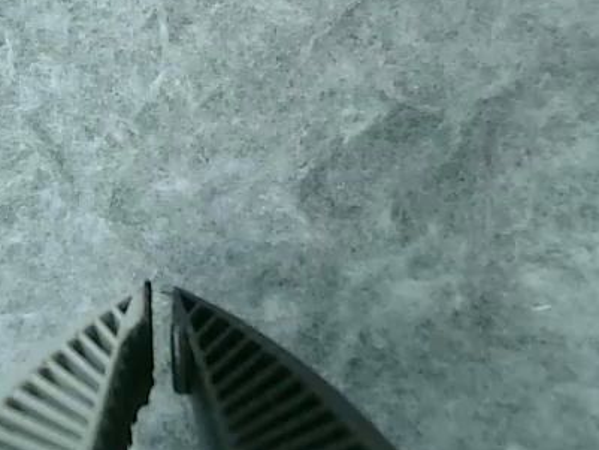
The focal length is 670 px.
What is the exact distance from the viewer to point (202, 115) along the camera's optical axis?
6.43 inches

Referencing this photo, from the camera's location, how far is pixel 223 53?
169 mm

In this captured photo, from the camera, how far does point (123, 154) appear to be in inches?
6.28

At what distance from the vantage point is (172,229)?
0.509ft

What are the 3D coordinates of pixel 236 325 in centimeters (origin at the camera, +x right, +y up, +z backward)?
(-1.1, -1.7, -11.6)

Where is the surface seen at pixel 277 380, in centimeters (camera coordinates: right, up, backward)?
(-0.3, -2.4, -10.4)

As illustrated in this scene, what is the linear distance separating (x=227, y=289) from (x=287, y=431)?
0.062m

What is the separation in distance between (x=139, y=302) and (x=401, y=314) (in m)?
0.060

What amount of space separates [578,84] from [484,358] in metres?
0.071

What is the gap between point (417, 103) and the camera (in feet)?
0.550

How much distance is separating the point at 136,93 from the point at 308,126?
4.4 centimetres

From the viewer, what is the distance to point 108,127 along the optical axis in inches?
6.34

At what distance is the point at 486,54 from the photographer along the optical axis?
6.80 inches

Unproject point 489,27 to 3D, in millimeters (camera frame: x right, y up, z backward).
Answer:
(47, 50, -175)

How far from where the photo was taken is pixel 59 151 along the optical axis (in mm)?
159

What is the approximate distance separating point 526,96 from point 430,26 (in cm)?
2.9

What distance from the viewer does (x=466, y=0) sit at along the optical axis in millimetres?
177
